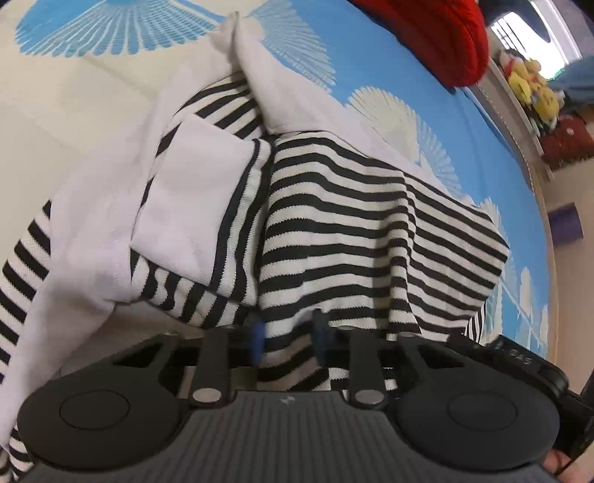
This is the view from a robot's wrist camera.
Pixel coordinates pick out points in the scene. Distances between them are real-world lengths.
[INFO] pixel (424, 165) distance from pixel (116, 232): 0.368 m
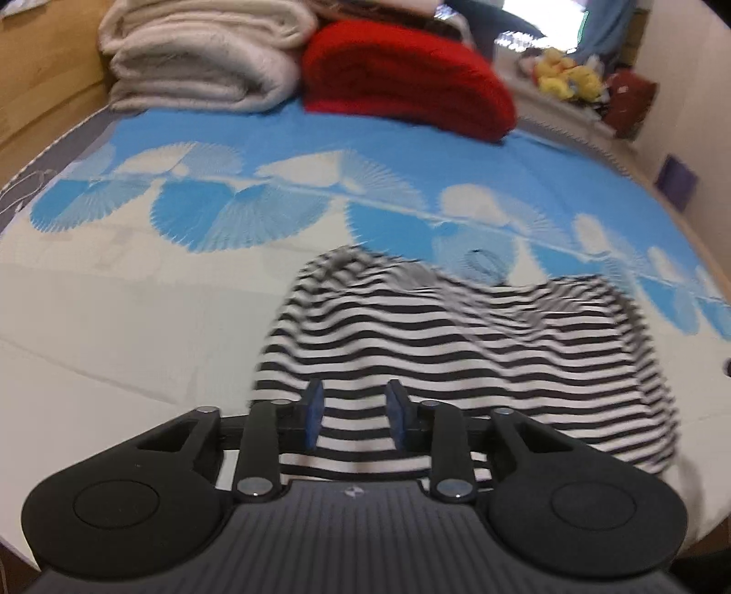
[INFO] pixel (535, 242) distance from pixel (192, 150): 0.625 m
